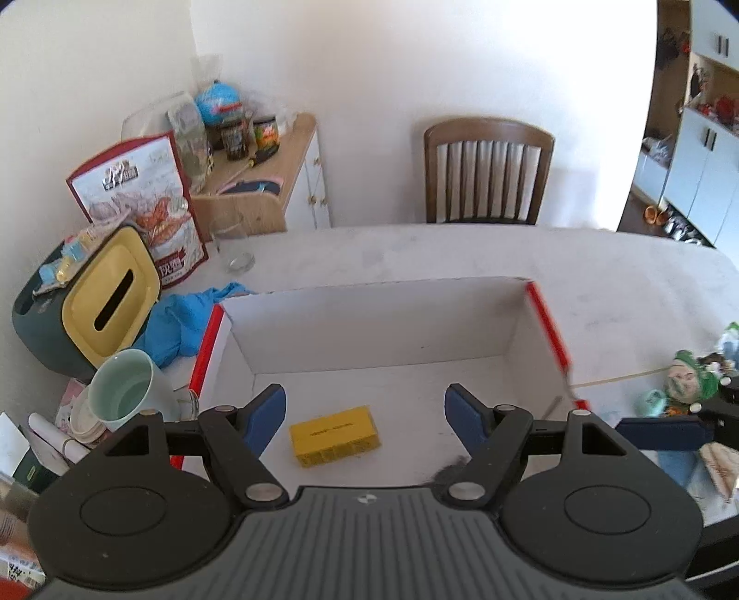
<question>What's the length of the vector from the wooden chair at (x=487, y=171) to the white cardboard box at (x=370, y=323)?
(A) 0.511 metres
(B) 0.961 metres
(C) 0.272 metres</question>
<answer>B</answer>
<question>What is the distance between the yellow box at (x=335, y=435) and the pale green mug at (x=125, y=393), measured point to point?
(A) 0.237 metres
(B) 0.122 metres
(C) 0.461 metres
(D) 0.063 metres</question>
<answer>A</answer>
<question>Need depth of the pale worktop at (x=462, y=249) from the camera.
(A) 0.490 metres
(B) 0.753 metres</question>
<answer>A</answer>
<question>Camera distance of the yellow-lidded container at (x=102, y=305)?
(A) 0.319 metres
(B) 0.453 metres
(C) 0.225 metres</question>
<answer>A</answer>
<question>I'd like the distance from the camera to the blue cloth at (x=185, y=319).
(A) 0.076 metres
(B) 0.368 metres
(C) 0.808 metres
(D) 0.167 metres</question>
<answer>B</answer>
<question>what is distance of the pale green mug at (x=125, y=393) to the camera
(A) 0.450 metres
(B) 0.300 metres</question>
<answer>B</answer>
<question>So how far away from us is the white cardboard box at (x=370, y=323) in this picture?
(A) 0.313 metres
(B) 0.032 metres
(C) 0.068 metres
(D) 0.146 metres</question>
<answer>A</answer>
<question>What's the depth of the wooden chair at (x=487, y=171) in this frame?
(A) 2.516 metres
(B) 1.047 metres
(C) 3.901 metres
(D) 1.623 metres</question>
<answer>B</answer>
